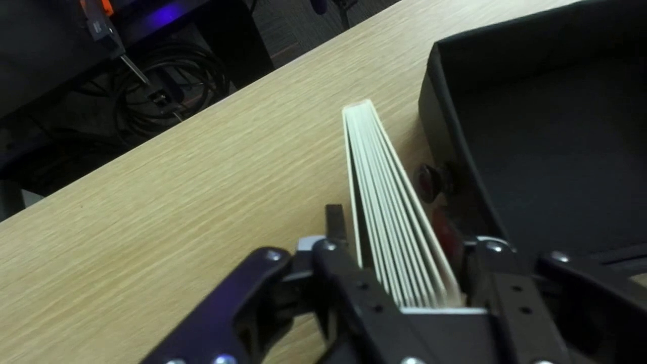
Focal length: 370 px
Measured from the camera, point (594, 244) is 8.0 in away.
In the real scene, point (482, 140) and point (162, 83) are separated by 14.7 in, point to point.
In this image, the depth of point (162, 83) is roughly 17.6 in.
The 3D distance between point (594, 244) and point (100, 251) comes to 12.2 in.
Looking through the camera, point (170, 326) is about 9.1 in away.
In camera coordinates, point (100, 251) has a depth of 10.2 in.
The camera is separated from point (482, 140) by 9.3 in.
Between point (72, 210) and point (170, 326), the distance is 4.8 in.
